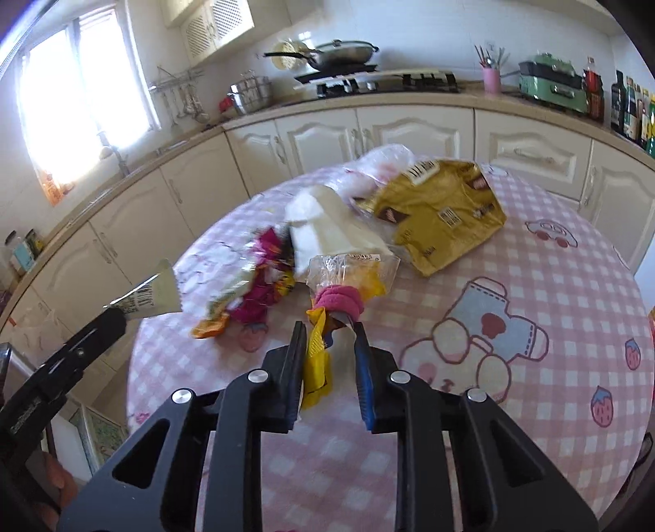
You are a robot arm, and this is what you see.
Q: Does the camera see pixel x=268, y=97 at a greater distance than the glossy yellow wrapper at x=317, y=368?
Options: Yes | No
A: Yes
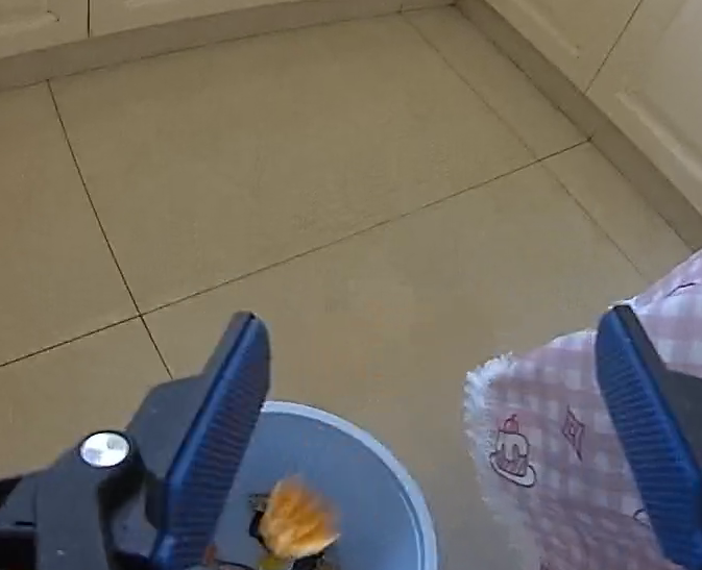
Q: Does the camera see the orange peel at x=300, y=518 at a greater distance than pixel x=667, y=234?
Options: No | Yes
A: No
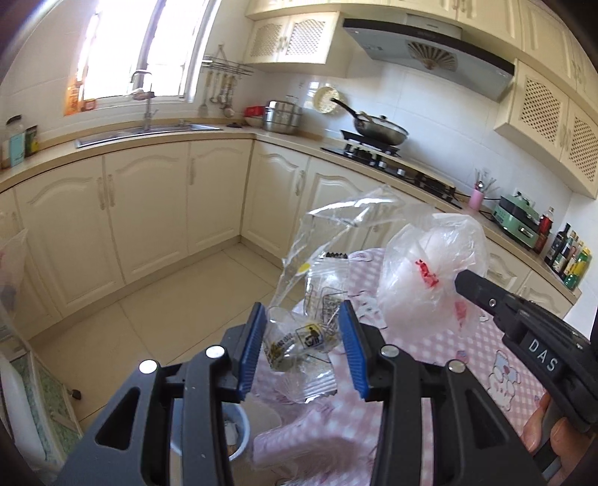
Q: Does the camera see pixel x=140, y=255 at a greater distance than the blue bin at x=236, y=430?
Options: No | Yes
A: Yes
